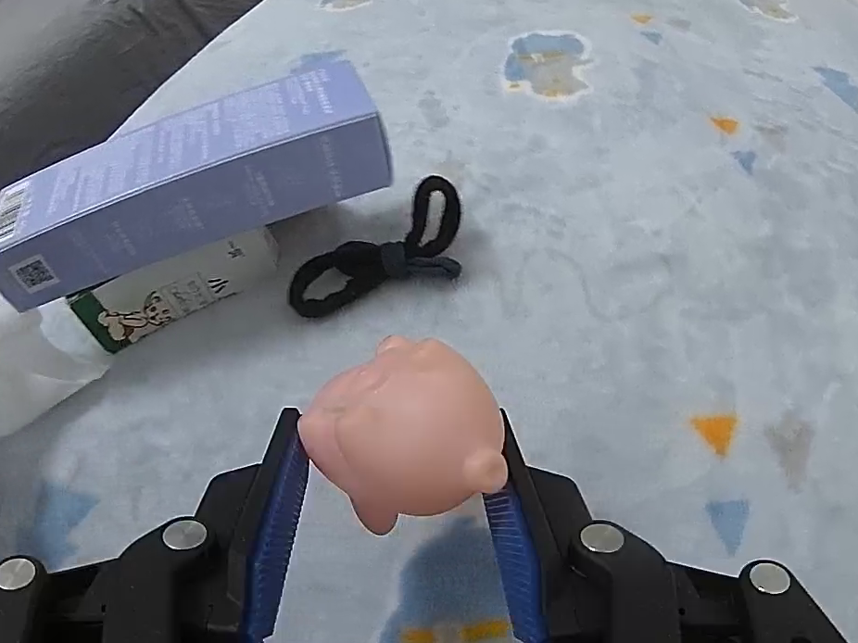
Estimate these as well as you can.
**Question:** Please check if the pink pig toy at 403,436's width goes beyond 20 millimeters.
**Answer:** Yep.

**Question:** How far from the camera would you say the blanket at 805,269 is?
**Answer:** Depth: 18.2 centimeters.

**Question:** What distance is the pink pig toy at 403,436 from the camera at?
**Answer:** Roughly 9.3 centimeters.

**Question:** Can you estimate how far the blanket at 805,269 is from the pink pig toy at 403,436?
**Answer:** Somewhere around 18.7 centimeters.

